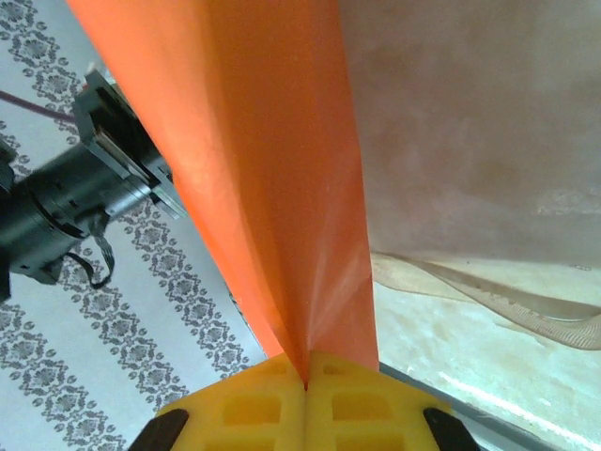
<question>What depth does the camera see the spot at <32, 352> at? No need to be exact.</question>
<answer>About 61 cm.</answer>
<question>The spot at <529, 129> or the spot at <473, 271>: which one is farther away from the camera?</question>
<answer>The spot at <473, 271> is farther.</answer>
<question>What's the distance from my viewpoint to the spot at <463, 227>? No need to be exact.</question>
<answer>About 18 cm.</answer>
